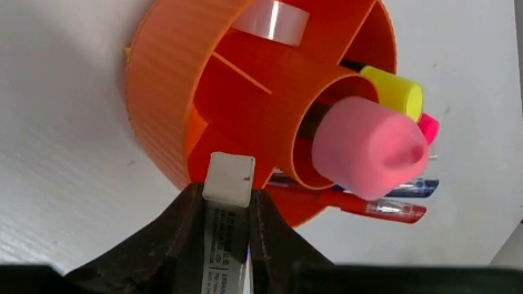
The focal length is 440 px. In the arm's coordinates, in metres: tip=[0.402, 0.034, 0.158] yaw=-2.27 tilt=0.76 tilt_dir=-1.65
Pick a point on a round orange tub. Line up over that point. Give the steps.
Round orange tub: at (161, 74)
Spot straight below the gripper: (84, 83)
Offset right in the image: about 0.017 m
Offset up in the image: about 0.019 m
Image right, in the arm's axes = (cos(yaw), sin(yaw)) = (cos(-2.27), sin(-2.27)) = (-0.644, -0.765)
Image up, in the arm's axes = (-sin(yaw), cos(yaw)) = (0.765, -0.644)
Move = offset right * image right + offset up * image up = 0.017 * (-0.644, -0.765) + 0.019 * (0.765, -0.644) = (0.004, -0.025) m
Goal = tip + move = (0.402, 0.034) + (0.004, -0.025) = (0.406, 0.009) m
Length of the move = sqrt(0.004^2 + (-0.025)^2) = 0.025 m
Already lined up (within 0.02 m)? 0.025 >= 0.02, so no
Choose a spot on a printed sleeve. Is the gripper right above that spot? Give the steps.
Printed sleeve: at (227, 252)
Spot straight below the gripper: (84, 83)
Offset right in the image: about -0.010 m (measured in the arm's xy plane; from this camera angle, the point appears right of the landing spot)
Offset up in the image: about -0.010 m
Image right, in the arm's axes = (cos(yaw), sin(yaw)) = (cos(-2.27), sin(-2.27)) = (-0.644, -0.765)
Image up, in the arm's axes = (-sin(yaw), cos(yaw)) = (0.765, -0.644)
Move = offset right * image right + offset up * image up = -0.010 * (-0.644, -0.765) + (-0.010) * (0.765, -0.644) = (-0.001, 0.014) m
Goal = tip + move = (0.402, 0.034) + (-0.001, 0.014) = (0.401, 0.048) m
Length of the move = sqrt((-0.001)^2 + 0.014^2) = 0.014 m
Lined up (within 0.02 m)? 0.014 < 0.02, so yes
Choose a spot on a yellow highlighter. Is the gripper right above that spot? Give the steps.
Yellow highlighter: at (394, 88)
Spot straight below the gripper: (84, 83)
Offset right in the image: about 0.114 m
Offset up in the image: about 0.009 m
Image right, in the arm's axes = (cos(yaw), sin(yaw)) = (cos(-2.27), sin(-2.27)) = (-0.644, -0.765)
Image up, in the arm's axes = (-sin(yaw), cos(yaw)) = (0.765, -0.644)
Move = offset right * image right + offset up * image up = 0.114 * (-0.644, -0.765) + 0.009 * (0.765, -0.644) = (-0.067, -0.093) m
Goal = tip + move = (0.402, 0.034) + (-0.067, -0.093) = (0.335, -0.059) m
Length of the move = sqrt((-0.067)^2 + (-0.093)^2) = 0.115 m
Lined up (within 0.02 m)? 0.115 >= 0.02, so no
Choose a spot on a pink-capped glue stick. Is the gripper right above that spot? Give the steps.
Pink-capped glue stick: at (369, 147)
Spot straight below the gripper: (84, 83)
Offset right in the image: about 0.066 m
Offset up in the image: about 0.001 m
Image right, in the arm's axes = (cos(yaw), sin(yaw)) = (cos(-2.27), sin(-2.27)) = (-0.644, -0.765)
Image up, in the arm's axes = (-sin(yaw), cos(yaw)) = (0.765, -0.644)
Move = offset right * image right + offset up * image up = 0.066 * (-0.644, -0.765) + 0.001 * (0.765, -0.644) = (-0.042, -0.051) m
Goal = tip + move = (0.402, 0.034) + (-0.042, -0.051) = (0.360, -0.017) m
Length of the move = sqrt((-0.042)^2 + (-0.051)^2) = 0.066 m
Lined up (within 0.02 m)? 0.066 >= 0.02, so no
